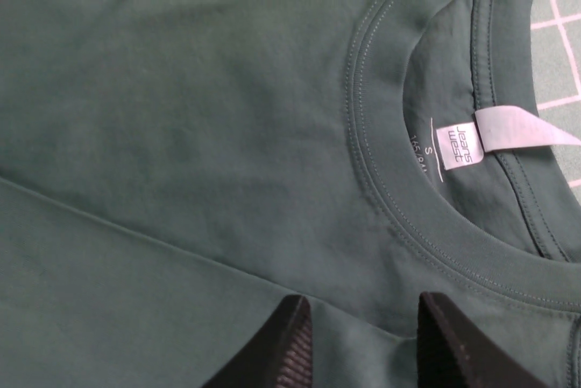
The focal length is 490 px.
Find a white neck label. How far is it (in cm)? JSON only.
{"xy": [461, 145], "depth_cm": 23.3}
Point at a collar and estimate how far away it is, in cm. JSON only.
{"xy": [425, 236], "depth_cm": 22.5}
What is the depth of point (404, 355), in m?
0.219
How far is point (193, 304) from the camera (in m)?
0.215
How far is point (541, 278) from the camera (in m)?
0.226
